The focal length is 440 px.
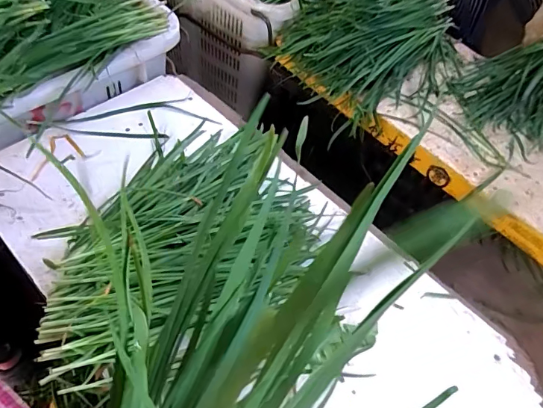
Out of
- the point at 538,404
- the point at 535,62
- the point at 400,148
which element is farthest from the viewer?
the point at 535,62

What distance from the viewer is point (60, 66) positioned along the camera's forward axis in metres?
0.589

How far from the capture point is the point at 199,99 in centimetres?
72.7

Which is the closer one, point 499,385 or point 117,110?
point 499,385

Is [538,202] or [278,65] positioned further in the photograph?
[278,65]

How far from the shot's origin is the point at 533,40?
877mm

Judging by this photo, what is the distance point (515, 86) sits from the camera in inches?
32.16

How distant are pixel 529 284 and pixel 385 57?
1.830ft

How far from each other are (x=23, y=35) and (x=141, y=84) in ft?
0.615

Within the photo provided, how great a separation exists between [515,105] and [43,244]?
78.6 centimetres

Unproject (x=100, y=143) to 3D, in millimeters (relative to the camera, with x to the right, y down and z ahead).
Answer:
(-257, -91, 640)

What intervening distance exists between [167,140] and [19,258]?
0.865ft

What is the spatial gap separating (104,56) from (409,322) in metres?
0.550

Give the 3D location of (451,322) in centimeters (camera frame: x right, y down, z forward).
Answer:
(22.4, 14.8, 56.9)

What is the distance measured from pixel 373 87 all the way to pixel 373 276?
35.3 cm

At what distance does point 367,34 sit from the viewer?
0.810m

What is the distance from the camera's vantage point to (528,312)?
914 mm

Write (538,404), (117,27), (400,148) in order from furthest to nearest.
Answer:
(400,148) > (117,27) > (538,404)

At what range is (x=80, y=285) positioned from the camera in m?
0.466

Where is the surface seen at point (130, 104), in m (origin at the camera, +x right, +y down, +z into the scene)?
(-0.227, -0.160, 0.689)

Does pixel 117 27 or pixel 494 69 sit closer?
pixel 117 27

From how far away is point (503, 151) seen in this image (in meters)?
0.749

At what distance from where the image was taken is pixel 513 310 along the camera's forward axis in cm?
91.7
